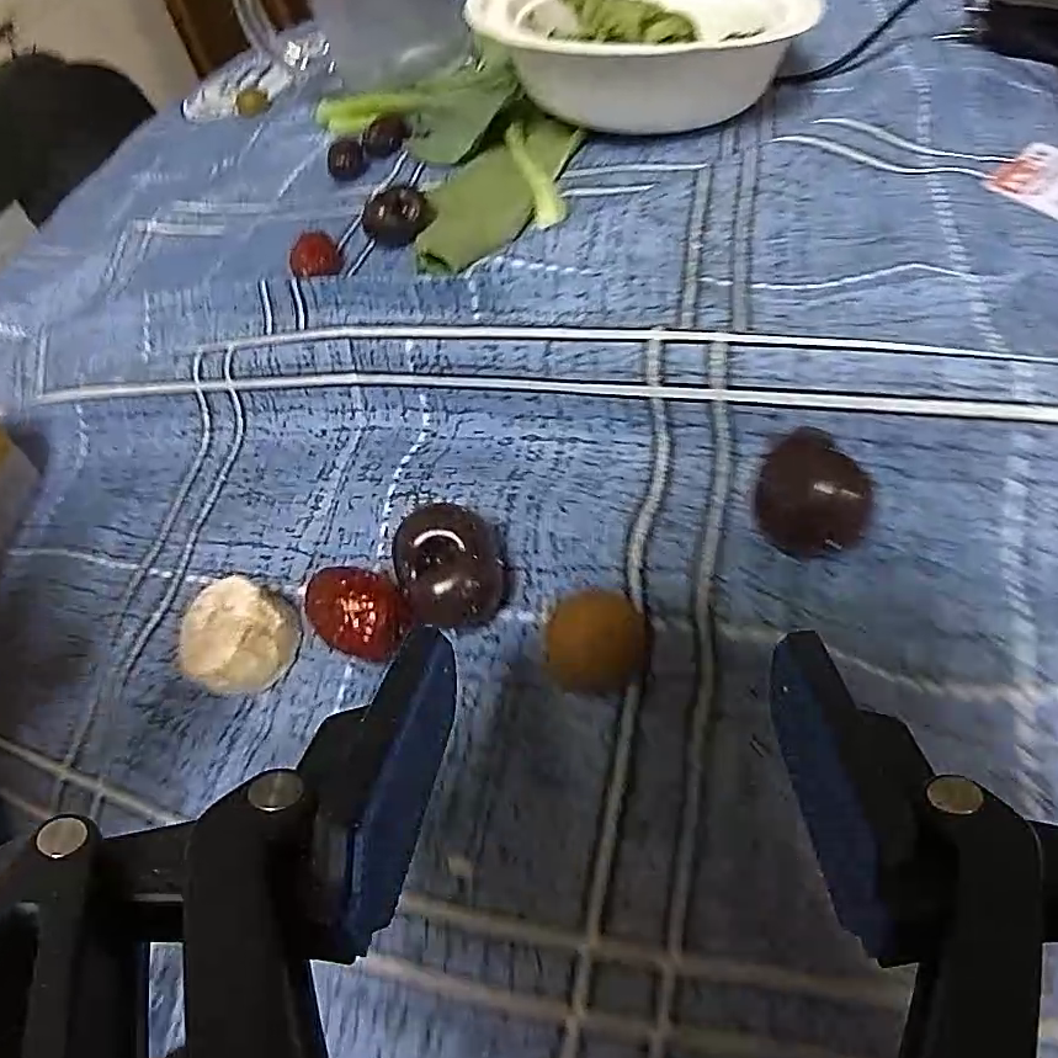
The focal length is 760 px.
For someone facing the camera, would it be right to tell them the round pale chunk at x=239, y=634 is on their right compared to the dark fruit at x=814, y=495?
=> yes
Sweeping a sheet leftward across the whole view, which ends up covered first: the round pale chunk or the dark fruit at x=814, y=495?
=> the dark fruit
